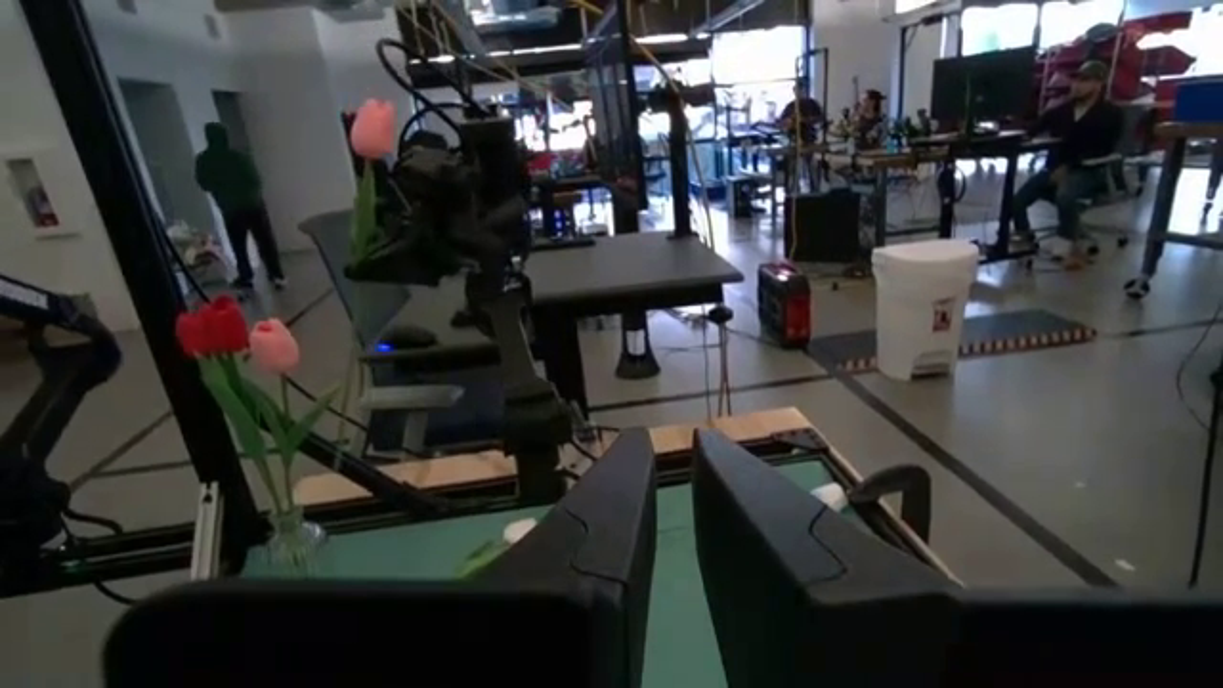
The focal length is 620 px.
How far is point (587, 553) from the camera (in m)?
0.063
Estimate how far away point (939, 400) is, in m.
2.790
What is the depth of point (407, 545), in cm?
72.3
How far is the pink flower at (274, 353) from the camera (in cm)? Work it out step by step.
Real size ≈ 4.3 cm
Edge pixels: (274, 320), (274, 373)
Size in pixels = 373 − 320 = 53 px
Distance = focal length × real size / size in pixels = 620 × 4.3 / 53 = 50.3 cm
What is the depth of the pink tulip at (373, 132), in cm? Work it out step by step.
Real size ≈ 5.1 cm
Edge pixels: (373, 100), (373, 159)
Size in pixels = 159 − 100 = 59 px
Distance = focal length × real size / size in pixels = 620 × 5.1 / 59 = 53.6 cm
